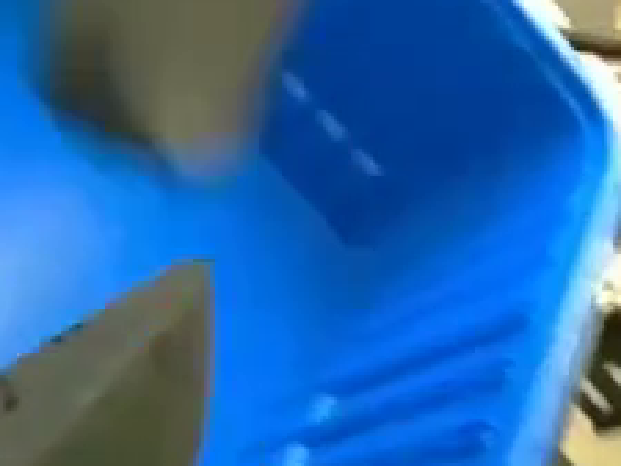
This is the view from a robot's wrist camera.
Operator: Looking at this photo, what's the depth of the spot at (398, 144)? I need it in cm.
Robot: approximately 43.4 cm
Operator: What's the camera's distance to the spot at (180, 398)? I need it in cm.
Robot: approximately 9.3 cm
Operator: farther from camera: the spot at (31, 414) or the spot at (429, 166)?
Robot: the spot at (429, 166)
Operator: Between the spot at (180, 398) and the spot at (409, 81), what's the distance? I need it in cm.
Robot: approximately 33.1 cm
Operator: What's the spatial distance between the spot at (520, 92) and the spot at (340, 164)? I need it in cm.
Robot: approximately 10.5 cm
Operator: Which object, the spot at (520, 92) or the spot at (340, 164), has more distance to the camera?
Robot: the spot at (340, 164)
